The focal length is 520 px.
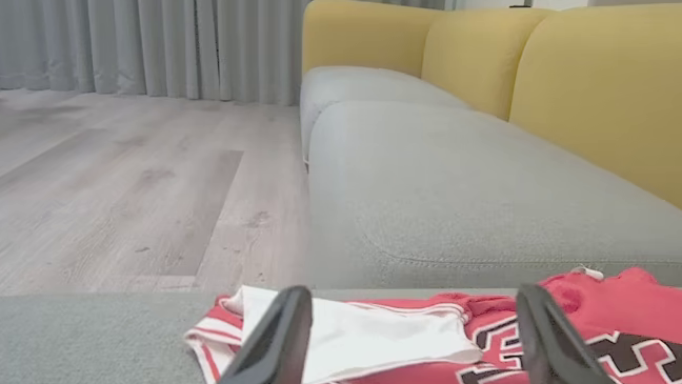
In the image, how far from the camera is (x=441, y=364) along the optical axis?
0.275m

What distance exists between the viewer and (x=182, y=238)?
1418mm

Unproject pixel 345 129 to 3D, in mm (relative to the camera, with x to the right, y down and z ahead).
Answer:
(14, -131, 1155)

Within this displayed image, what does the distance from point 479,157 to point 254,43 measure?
2931 millimetres

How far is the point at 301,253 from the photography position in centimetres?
135.6

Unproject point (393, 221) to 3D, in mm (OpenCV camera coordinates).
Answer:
(64, 36, 630)

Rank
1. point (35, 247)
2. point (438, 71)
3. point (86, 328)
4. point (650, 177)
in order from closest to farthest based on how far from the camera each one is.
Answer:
point (86, 328)
point (650, 177)
point (35, 247)
point (438, 71)

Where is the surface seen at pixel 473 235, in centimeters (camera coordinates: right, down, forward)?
(15.5, 5.0, 59.3)

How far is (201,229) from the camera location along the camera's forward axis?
146.8cm

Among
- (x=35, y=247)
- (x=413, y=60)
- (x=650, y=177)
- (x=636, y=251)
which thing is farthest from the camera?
(x=413, y=60)

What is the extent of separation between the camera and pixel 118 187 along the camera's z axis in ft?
5.844

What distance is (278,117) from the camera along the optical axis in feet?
10.376

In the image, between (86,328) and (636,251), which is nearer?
(86,328)

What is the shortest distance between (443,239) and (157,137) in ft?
7.007

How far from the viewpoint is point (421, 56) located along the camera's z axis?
275.8 cm

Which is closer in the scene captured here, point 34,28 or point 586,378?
point 586,378

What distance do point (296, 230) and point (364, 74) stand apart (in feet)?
3.420

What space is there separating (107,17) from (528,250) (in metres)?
3.456

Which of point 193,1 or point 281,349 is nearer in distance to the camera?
point 281,349

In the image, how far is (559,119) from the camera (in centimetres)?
129.4

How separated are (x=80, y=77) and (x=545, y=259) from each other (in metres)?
3.542

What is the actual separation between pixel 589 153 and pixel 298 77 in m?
2.734

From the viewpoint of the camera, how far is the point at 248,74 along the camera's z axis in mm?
3611
